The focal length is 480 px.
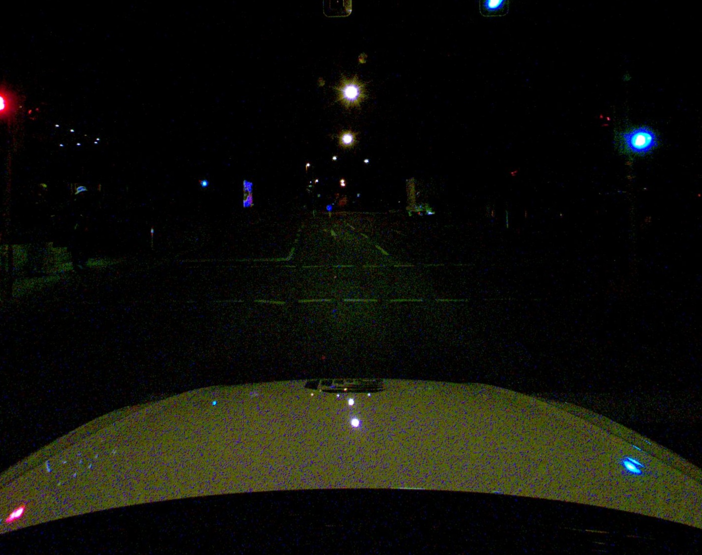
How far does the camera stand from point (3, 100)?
6.91 meters

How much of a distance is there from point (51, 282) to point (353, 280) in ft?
18.4

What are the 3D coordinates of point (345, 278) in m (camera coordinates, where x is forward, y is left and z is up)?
(9.60, 0.10, -0.01)

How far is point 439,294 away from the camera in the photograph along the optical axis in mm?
7892

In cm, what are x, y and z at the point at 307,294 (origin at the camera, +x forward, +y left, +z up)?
(799, 71, -26)

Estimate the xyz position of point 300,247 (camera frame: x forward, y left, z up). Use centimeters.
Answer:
(1586, 167, 97)

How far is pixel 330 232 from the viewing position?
2213 centimetres

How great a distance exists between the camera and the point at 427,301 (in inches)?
292

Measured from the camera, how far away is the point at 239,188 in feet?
207

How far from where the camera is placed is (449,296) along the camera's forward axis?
7.79m

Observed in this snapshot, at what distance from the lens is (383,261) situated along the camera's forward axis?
12082 millimetres

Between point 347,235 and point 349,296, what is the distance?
1317 cm

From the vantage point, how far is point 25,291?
316 inches

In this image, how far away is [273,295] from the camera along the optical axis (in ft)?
26.0
